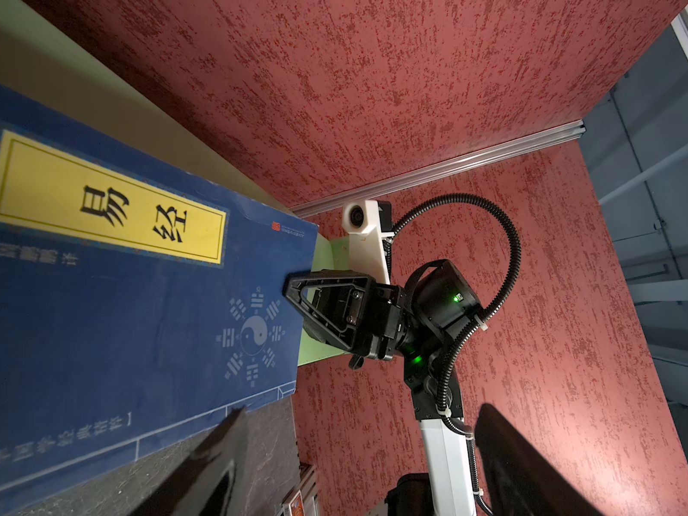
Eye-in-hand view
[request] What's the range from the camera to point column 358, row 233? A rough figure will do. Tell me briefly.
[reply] Relative to the camera, point column 358, row 233 sits at a depth of 12 inches.
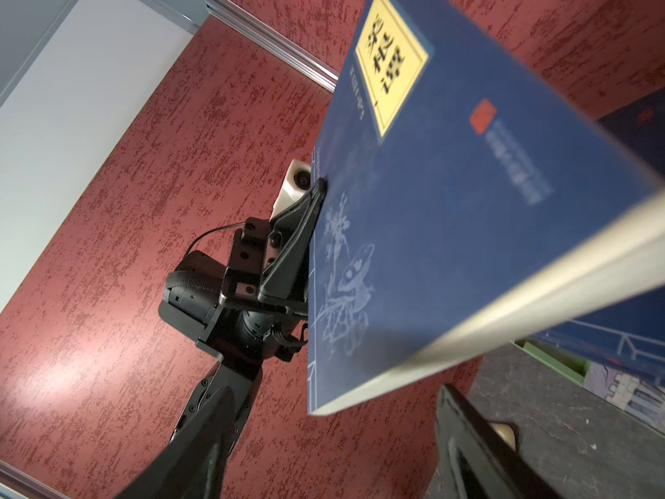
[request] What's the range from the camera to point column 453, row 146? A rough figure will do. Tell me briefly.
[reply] Relative to the camera, point column 453, row 146 sits at a depth of 3 inches.
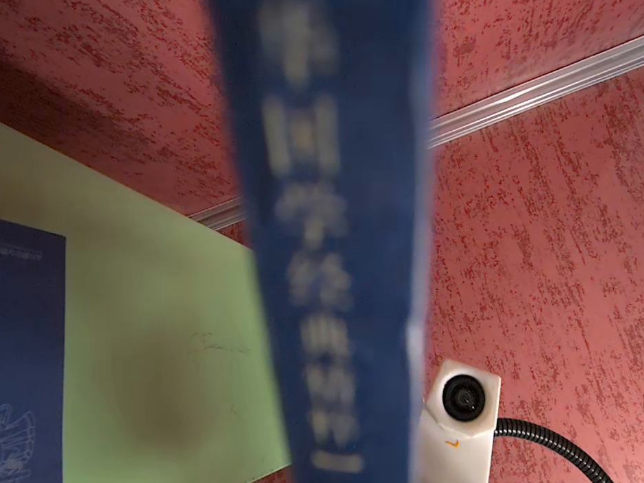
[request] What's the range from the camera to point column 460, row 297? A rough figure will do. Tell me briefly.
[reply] Relative to the camera, point column 460, row 297 sits at a depth of 31 inches.
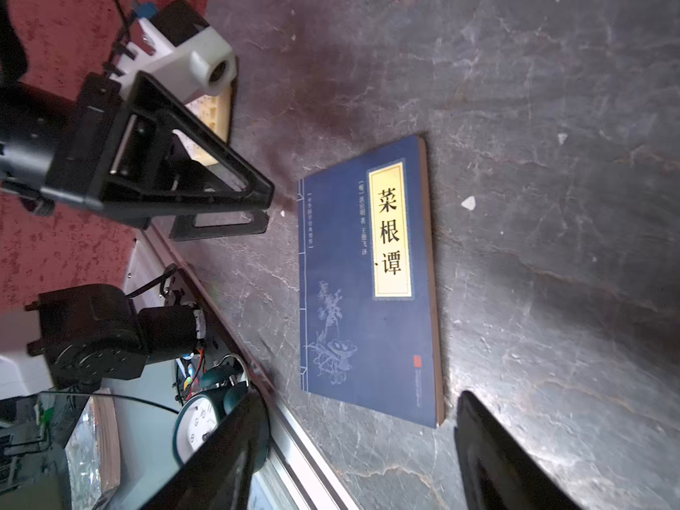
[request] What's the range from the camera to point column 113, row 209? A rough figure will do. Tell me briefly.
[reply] Relative to the camera, point column 113, row 209 sits at a depth of 5 inches.
